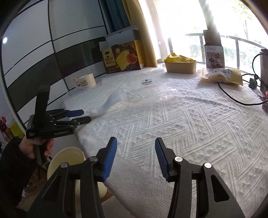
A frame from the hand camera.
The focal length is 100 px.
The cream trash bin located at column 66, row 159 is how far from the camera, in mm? Approx. 382 mm
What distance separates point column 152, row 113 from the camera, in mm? Approx. 226 mm
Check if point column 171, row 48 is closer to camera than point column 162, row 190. No
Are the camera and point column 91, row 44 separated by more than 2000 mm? No
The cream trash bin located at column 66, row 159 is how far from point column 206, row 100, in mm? Approx. 597 mm
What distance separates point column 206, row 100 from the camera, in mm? Approx. 210 mm
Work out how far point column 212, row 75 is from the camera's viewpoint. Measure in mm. Approx. 266 mm
